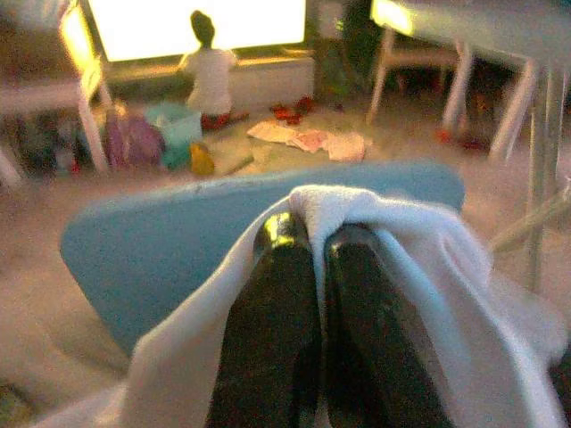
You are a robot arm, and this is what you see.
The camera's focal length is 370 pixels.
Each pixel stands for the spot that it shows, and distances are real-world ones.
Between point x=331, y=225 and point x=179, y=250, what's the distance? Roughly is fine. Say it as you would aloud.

ten inches

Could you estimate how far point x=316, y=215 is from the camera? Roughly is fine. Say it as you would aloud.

three inches

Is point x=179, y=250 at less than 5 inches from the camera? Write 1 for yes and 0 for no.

0

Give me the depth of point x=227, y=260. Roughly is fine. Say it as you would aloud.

four inches

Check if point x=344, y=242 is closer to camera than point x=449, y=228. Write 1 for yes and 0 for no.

1

